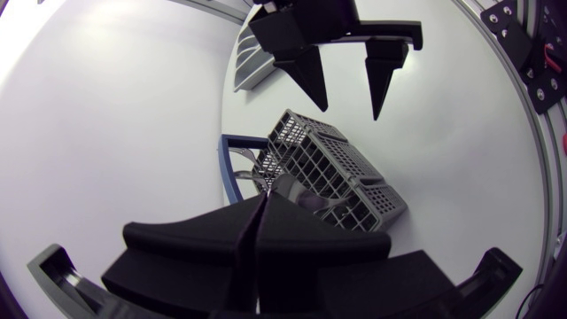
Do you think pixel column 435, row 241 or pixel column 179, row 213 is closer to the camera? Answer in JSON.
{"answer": "pixel column 435, row 241"}
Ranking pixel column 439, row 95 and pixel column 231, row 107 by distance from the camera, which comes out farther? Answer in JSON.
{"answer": "pixel column 231, row 107"}
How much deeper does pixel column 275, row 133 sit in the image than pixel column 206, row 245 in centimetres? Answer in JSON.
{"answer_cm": 27.6}
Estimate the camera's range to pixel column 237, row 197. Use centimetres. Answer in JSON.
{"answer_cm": 19.8}
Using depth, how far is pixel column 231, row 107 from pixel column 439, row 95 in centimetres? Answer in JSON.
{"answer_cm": 71.9}
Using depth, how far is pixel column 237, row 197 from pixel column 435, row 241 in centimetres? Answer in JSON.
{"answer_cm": 27.9}
